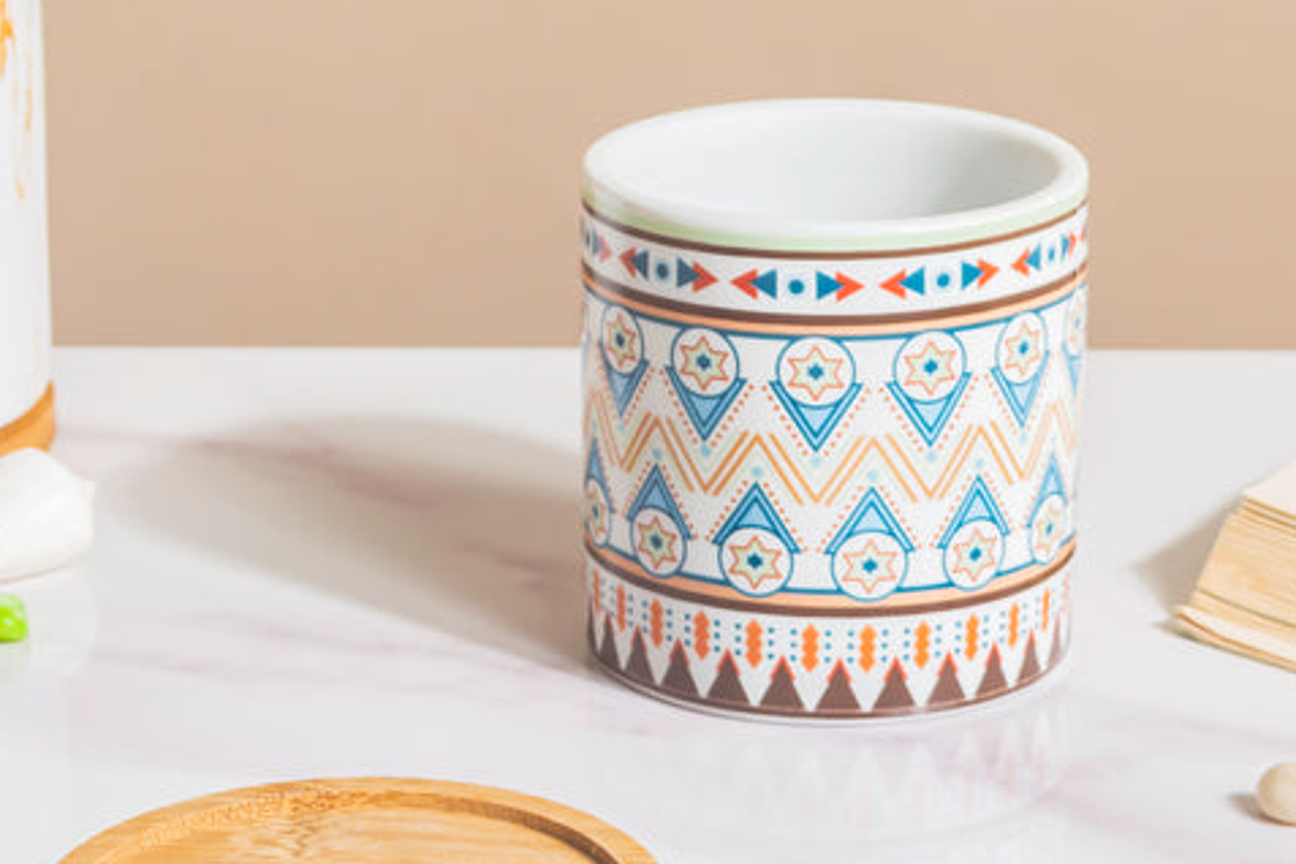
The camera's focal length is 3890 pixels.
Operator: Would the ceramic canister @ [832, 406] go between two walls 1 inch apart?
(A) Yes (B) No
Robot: (B)
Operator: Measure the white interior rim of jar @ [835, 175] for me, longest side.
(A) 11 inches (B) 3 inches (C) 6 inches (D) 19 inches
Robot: (B)
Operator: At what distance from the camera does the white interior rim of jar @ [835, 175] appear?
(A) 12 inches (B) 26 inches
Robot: (B)
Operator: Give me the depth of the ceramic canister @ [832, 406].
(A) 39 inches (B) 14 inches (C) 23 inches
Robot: (C)
